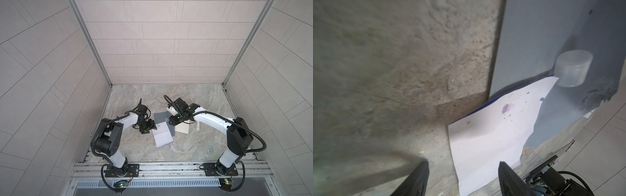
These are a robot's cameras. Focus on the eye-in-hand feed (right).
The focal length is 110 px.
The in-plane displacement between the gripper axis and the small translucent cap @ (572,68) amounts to 0.10 m to the right and 0.07 m up.
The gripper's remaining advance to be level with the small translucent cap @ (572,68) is 0.04 m.
